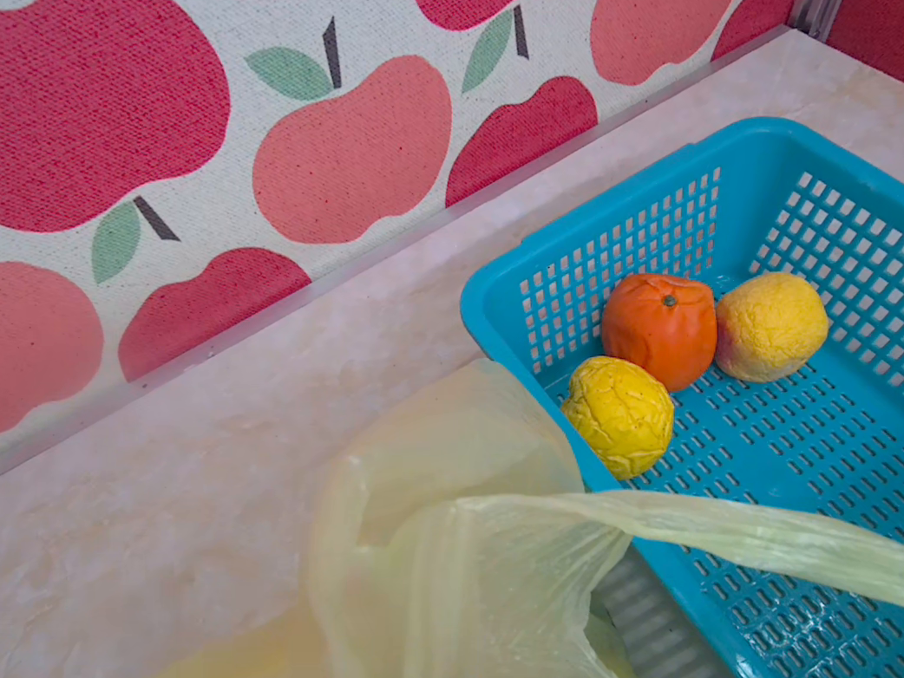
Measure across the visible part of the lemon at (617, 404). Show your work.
True size ≈ 6.9 cm
Opposite edges: (583, 363), (660, 457)
Size in pixels = √((660 - 583)² + (457 - 363)²) = 122 px
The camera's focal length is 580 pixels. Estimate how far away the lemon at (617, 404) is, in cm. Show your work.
Depth = focal length × true size / size in pixels = 580 × 6.9 / 122 = 32.8 cm
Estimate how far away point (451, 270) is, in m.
0.513
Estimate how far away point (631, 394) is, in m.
0.346
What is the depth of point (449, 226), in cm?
54.0
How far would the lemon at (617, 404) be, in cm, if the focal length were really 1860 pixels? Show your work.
Depth = focal length × true size / size in pixels = 1860 × 6.9 / 122 = 105.2 cm
